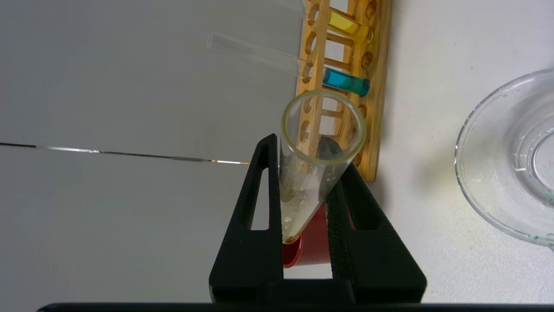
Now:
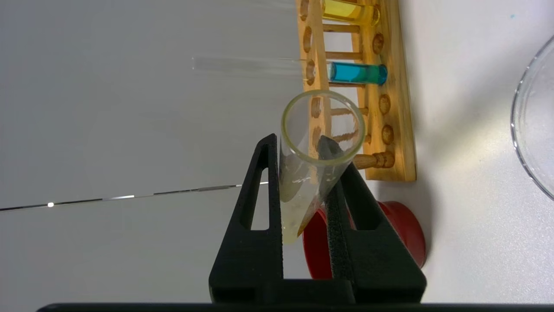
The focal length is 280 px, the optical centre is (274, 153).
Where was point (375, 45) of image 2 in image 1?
[363, 61]
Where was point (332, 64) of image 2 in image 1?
[326, 69]
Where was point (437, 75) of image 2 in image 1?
[409, 98]
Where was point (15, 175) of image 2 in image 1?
out of view
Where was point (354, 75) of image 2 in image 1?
[340, 82]
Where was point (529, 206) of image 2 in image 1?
[455, 211]
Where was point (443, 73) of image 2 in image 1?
[414, 98]
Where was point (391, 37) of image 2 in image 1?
[378, 58]
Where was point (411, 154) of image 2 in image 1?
[375, 159]
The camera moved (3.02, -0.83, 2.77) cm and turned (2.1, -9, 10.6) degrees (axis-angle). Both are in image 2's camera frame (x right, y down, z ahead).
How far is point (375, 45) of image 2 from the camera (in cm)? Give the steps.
Match in image 1: (363, 61)
Lens distortion: small
With the camera's turn undone = (363, 61) rotated by (-2.1, 9, -10.6) degrees = (394, 47)
Disparity in x = 394 - 375 = 19 px
Pixels from centre = 394 - 274 = 120 px
Depth = (focal length * move right - pixels from centre * move ahead) / disparity = (280 * 3.02 - 120 * 2.77) / 19 = (845.6 - 332.4) / 19 = 513.2 / 19 = 27.0 cm
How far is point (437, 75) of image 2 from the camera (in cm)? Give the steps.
Match in image 1: (409, 98)
Lens distortion: small
With the camera's turn undone = (409, 98) rotated by (-2.1, 9, -10.6) degrees = (453, 74)
Disparity in x = 453 - 437 = 16 px
Pixels from centre = 453 - 274 = 179 px
Depth = (focal length * move right - pixels from centre * move ahead) / disparity = (280 * 3.02 - 179 * 2.77) / 16 = (845.6 - 495.83) / 16 = 349.77 / 16 = 21.9 cm
